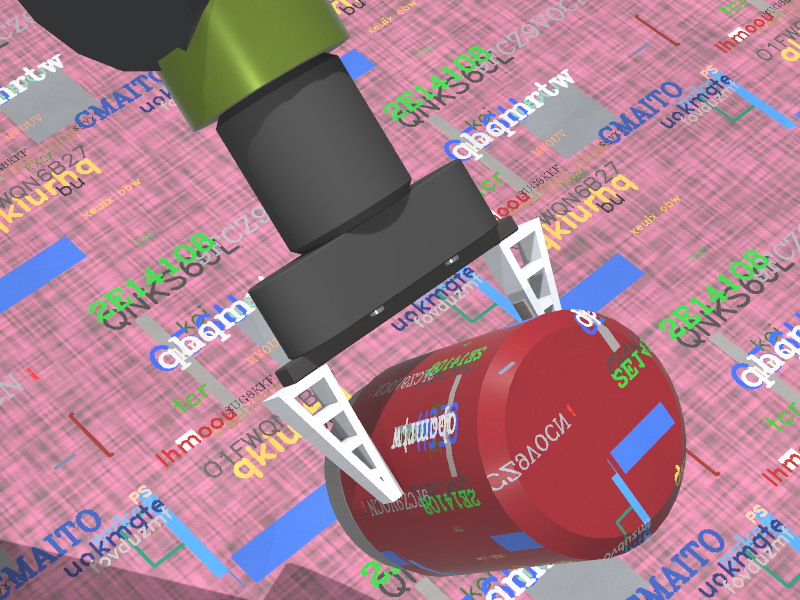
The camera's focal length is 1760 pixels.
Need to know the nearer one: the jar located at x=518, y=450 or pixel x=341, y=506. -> the jar located at x=518, y=450
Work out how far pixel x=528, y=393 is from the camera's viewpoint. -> 52.4 centimetres
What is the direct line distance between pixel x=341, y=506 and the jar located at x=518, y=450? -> 10.8 centimetres
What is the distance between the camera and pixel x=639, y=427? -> 54.1 centimetres
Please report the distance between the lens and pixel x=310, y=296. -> 54.6 centimetres
